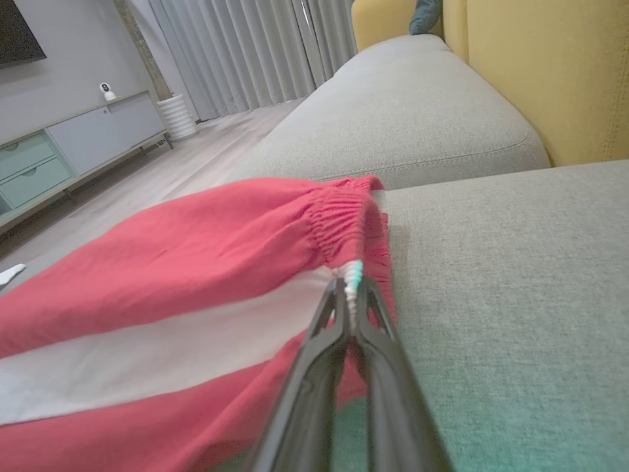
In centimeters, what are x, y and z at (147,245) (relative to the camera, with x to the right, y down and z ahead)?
(-7.1, 0.4, 14.6)

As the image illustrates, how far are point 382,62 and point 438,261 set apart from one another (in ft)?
4.070

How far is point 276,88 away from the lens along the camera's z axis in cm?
370.9

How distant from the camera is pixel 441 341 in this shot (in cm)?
14.2

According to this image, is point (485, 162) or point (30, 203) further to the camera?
point (30, 203)

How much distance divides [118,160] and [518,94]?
271.1cm

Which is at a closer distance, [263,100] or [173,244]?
[173,244]

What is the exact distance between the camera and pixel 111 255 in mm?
153

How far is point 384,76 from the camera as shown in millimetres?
911

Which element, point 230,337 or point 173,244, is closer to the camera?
point 230,337

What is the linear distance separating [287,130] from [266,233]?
0.641 m

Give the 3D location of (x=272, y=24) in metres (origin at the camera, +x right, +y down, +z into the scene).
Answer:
(-0.401, -2.084, 3.387)

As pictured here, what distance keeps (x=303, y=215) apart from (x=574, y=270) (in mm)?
147

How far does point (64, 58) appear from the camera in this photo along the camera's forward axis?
8.449 ft

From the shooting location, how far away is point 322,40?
335.9cm

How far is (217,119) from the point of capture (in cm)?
390.5

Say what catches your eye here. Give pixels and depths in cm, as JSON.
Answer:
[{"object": "garment", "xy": [177, 289], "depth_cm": 11.7}, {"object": "TV cabinet", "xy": [27, 164], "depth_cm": 199.5}, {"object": "yellow backrest", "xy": [616, 73], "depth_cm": 32.2}, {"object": "grey cushion", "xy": [400, 105], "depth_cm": 61.7}]

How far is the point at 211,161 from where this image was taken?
2289mm
